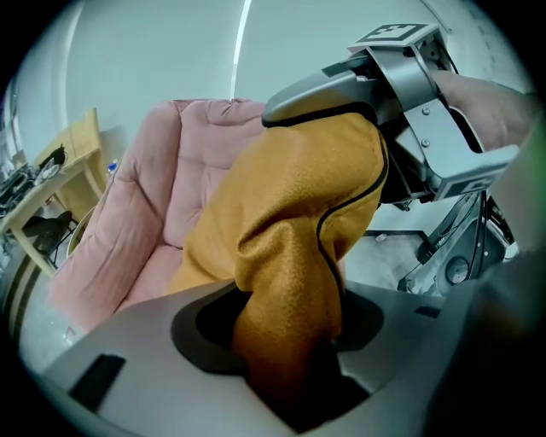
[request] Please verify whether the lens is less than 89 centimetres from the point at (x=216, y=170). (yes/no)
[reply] yes
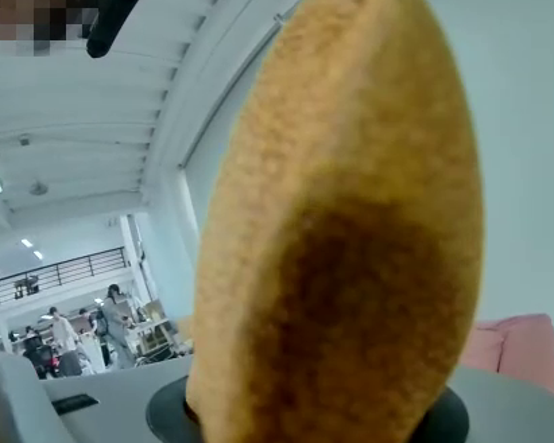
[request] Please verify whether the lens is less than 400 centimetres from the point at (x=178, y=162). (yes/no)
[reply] yes
